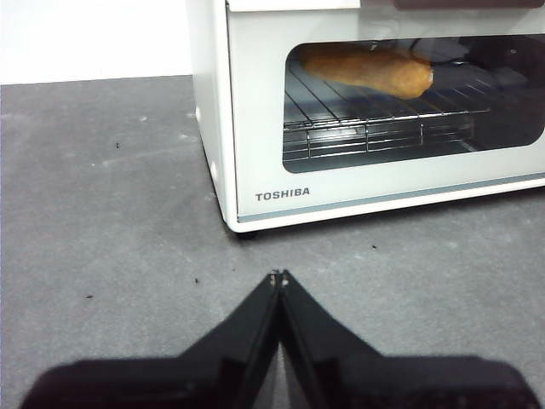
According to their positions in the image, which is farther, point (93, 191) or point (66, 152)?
point (66, 152)

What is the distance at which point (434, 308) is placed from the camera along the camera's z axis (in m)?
0.27

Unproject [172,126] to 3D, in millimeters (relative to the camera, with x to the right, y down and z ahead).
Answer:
(-142, -105, 515)

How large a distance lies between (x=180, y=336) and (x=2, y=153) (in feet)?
1.16

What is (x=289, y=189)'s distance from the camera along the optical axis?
283mm

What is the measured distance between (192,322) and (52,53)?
1.955 feet

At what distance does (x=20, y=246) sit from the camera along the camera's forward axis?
0.31 meters

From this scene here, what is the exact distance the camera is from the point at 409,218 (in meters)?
0.35

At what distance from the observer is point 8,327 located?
9.80 inches

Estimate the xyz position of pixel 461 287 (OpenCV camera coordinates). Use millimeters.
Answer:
(134, 60, 284)

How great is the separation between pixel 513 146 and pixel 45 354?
37.0 cm

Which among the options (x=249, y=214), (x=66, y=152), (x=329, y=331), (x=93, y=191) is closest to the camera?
(x=329, y=331)

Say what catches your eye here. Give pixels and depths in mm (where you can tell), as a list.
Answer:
- oven (255, 110): 241 mm
- corn (369, 70)
- table (101, 213): 351 mm

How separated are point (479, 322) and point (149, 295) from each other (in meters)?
0.23

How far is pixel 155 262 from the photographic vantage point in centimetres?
30.0

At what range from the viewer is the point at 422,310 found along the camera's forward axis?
265 millimetres

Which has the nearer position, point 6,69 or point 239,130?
point 239,130

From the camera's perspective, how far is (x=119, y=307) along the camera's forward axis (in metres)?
0.26
